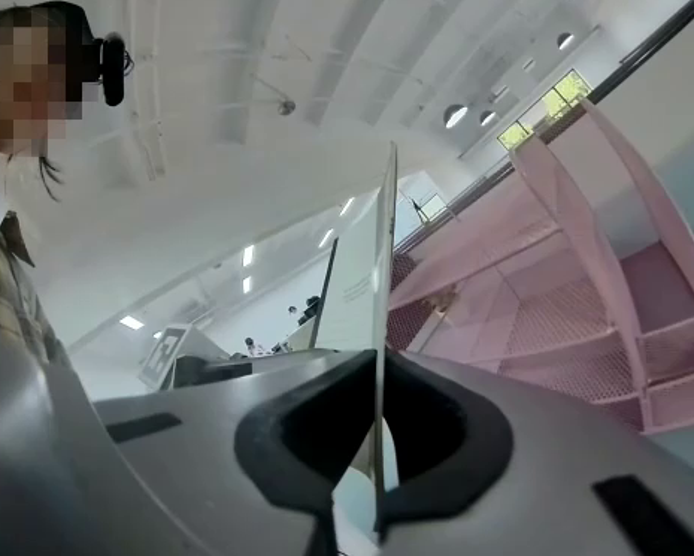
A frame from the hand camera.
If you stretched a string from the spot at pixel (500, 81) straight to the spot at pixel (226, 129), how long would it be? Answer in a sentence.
Measured point to point, the spot at pixel (500, 81) and the spot at pixel (226, 129) are 5.80 metres apart.
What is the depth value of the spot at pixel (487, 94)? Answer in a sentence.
Along the camera's viewing axis, the spot at pixel (487, 94) is 3.68 metres out.
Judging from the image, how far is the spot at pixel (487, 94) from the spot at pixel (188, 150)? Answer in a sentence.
The distance separating the spot at pixel (487, 94) and the spot at pixel (188, 150) is roughly 6.25 metres.
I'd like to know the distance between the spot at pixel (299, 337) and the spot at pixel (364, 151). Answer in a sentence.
The spot at pixel (299, 337) and the spot at pixel (364, 151) are 3.76 metres apart.
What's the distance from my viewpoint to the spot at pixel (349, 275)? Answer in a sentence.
Measured from the camera, the spot at pixel (349, 275) is 0.16 metres away.
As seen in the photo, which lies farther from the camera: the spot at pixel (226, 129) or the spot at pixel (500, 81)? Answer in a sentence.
Comparing how far the spot at pixel (226, 129) and the spot at pixel (500, 81) are from the camera, the farther is the spot at pixel (500, 81).
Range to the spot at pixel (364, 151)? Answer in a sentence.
Looking through the camera, the spot at pixel (364, 151) is about 3.99 metres away.
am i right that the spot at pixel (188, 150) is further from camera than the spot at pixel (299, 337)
Yep
